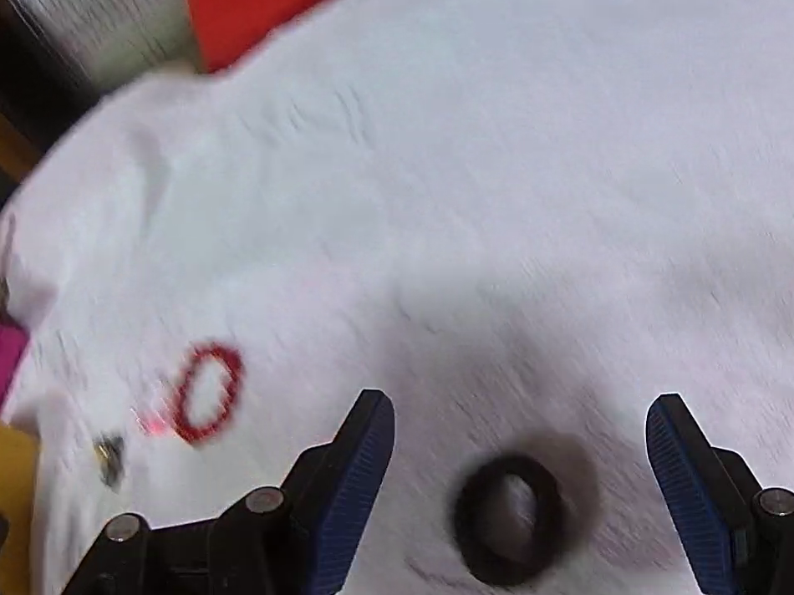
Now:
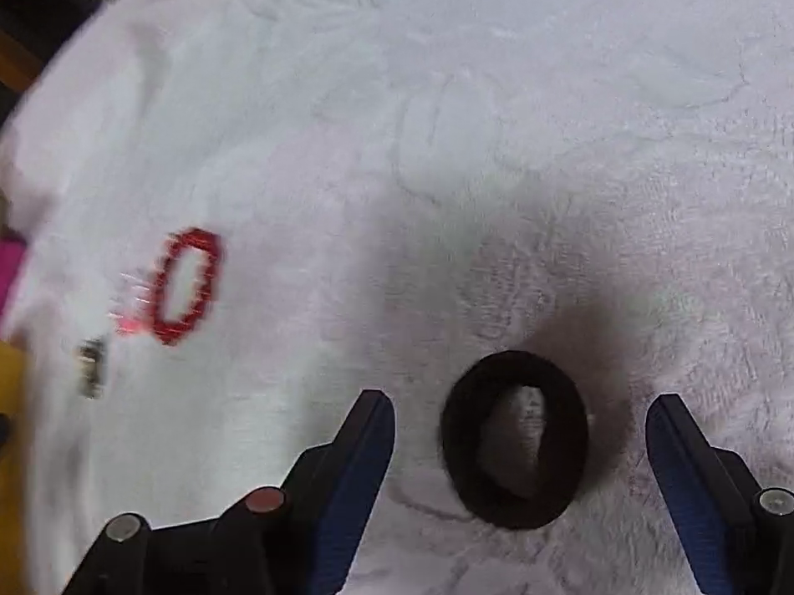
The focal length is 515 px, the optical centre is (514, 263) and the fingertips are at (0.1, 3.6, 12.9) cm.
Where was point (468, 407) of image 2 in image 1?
[469, 496]
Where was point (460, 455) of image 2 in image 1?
[461, 530]
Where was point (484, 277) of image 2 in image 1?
[476, 392]
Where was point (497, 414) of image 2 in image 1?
[489, 498]
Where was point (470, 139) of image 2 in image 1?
[459, 275]
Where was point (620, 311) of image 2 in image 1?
[589, 416]
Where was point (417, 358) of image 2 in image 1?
[425, 459]
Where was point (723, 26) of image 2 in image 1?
[674, 163]
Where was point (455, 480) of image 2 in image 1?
[461, 554]
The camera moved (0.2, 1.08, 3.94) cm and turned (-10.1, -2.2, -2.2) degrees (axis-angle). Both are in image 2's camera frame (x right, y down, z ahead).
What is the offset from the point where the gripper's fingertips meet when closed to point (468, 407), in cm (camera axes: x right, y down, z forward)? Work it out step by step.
In image 1: (469, 496)
Lens distortion: too large to triangulate
Depth by eye ~ 14.3 cm
Right of the camera = (x - centre x) * depth / focal length = (468 - 514) * 14.3 / 515 = -1.3 cm
Down from the camera = (y - centre y) * depth / focal length = (407 - 263) * 14.3 / 515 = 4.0 cm
Offset = (right, down, depth) - fingertips = (-1.3, 4.0, 14.3) - (0.1, 3.6, 12.9) = (-1.4, 0.4, 1.4) cm
Would the fingertips close on that exact spot? maybe
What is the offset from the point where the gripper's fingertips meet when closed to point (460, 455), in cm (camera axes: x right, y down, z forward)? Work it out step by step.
In image 1: (461, 530)
Lens distortion: too large to triangulate
Depth by eye ~ 13.8 cm
Right of the camera ~ -1.5 cm
Down from the camera ~ 5.4 cm
Offset = (right, down, depth) - fingertips = (-1.5, 5.4, 13.8) - (0.1, 3.6, 12.9) = (-1.6, 1.8, 0.9) cm
Would the fingertips close on that exact spot? no
